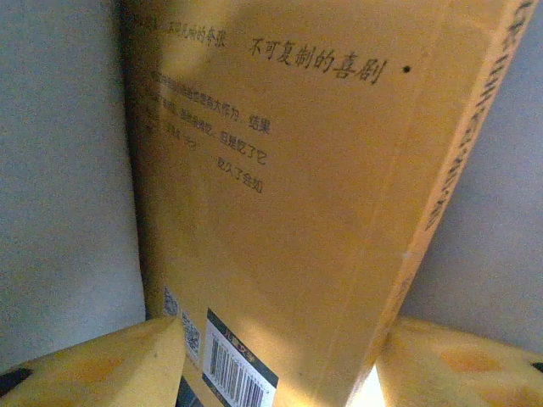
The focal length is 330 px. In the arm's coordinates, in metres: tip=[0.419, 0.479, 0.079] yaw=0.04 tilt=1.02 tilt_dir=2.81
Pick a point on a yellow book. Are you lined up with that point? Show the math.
Yellow book: at (288, 170)
Spot straight below the gripper: (278, 329)
Gap right in the picture ≈ 0.016 m
Gap up in the picture ≈ 0.045 m
Picture right, in the arm's axes = (cos(yaw), sin(yaw)) = (cos(0.04), sin(0.04)) = (0.999, 0.040)
Picture up, in the arm's axes = (-sin(yaw), cos(yaw)) = (-0.040, 0.999)
Move = gap right * picture right + gap up * picture up = 0.016 * (0.999, 0.040) + 0.045 * (-0.040, 0.999) = (0.014, 0.046) m
New position = tip + move = (0.419, 0.479) + (0.014, 0.046) = (0.433, 0.525) m
Distance to move = sqrt(0.014^2 + 0.046^2) = 0.048 m
Lined up (within 0.02 m)? 0.048 >= 0.02, so no
